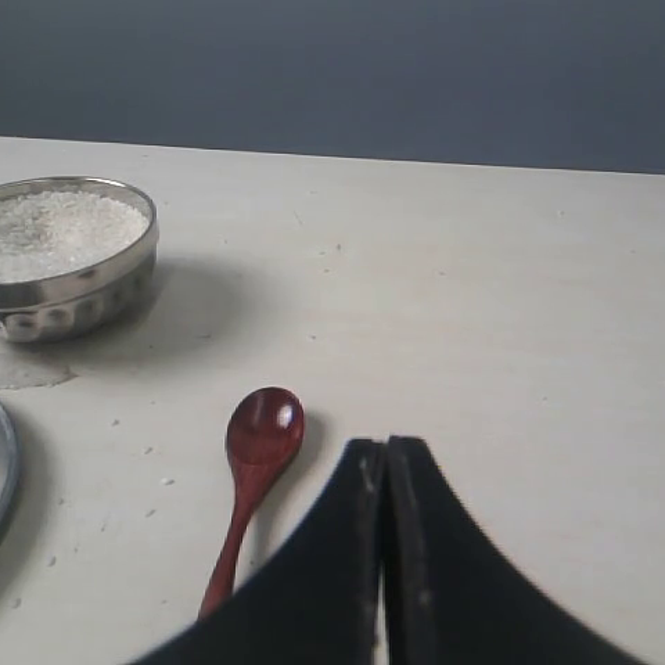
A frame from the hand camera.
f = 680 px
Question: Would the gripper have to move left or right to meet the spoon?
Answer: left

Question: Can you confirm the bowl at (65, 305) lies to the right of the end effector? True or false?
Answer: false

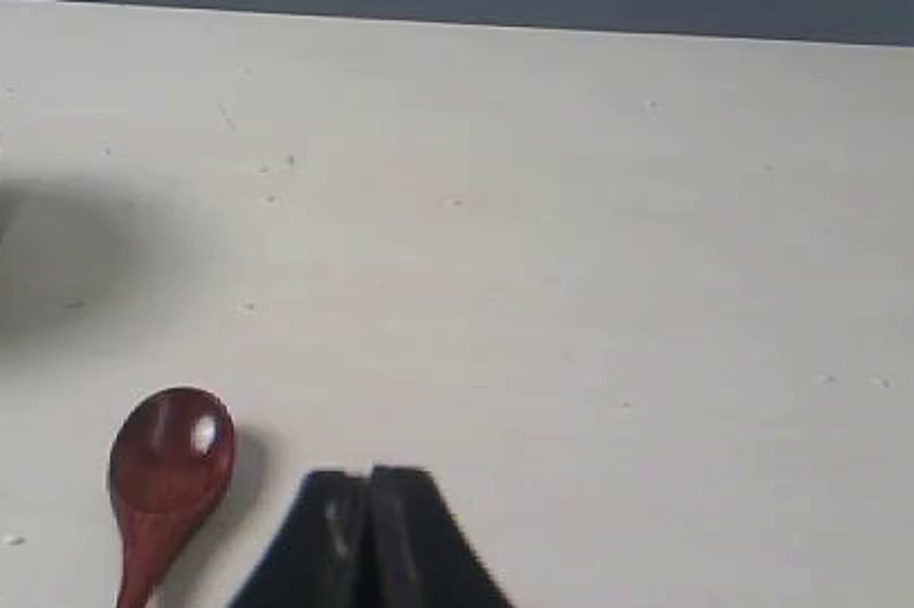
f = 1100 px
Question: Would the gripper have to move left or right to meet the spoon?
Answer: left

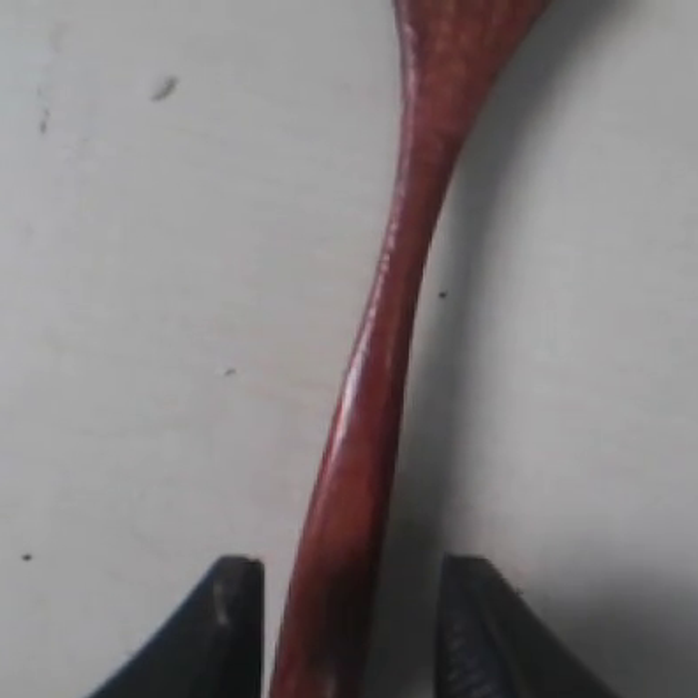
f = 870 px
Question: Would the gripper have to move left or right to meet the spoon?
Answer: right

